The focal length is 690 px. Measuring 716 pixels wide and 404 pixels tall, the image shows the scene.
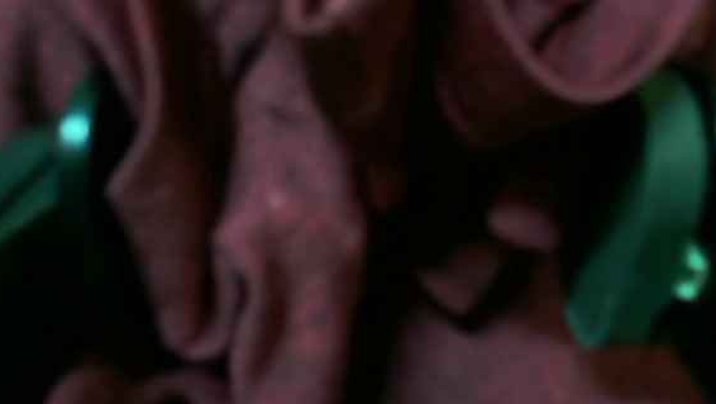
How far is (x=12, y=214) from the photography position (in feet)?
0.259

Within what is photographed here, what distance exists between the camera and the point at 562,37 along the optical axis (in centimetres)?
8.2

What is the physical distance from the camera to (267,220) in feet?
0.261

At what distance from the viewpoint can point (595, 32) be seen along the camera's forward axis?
0.081 metres

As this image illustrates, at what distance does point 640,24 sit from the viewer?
79 mm

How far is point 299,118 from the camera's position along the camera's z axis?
0.264ft

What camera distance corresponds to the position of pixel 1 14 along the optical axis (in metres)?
0.096

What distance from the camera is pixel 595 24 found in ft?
0.265

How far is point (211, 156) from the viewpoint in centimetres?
8.5
